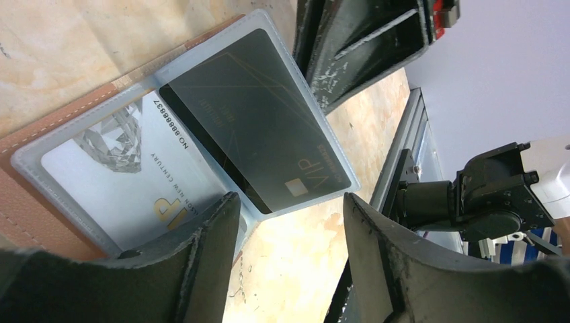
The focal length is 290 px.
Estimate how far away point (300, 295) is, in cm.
20.3
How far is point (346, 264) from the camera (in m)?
0.267
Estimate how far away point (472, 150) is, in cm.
62.3
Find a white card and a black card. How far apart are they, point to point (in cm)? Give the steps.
White card: pixel (131, 169), depth ≈ 10.9 cm
Black card: pixel (234, 99), depth ≈ 12.1 cm
Offset in the image plane ≈ 4.7 cm
Depth offset = 12.1 − 10.9 = 1.2 cm
Straight-line distance = √(offset in the image plane² + depth offset²) = √(4.7² + 1.2²) = 4.9 cm
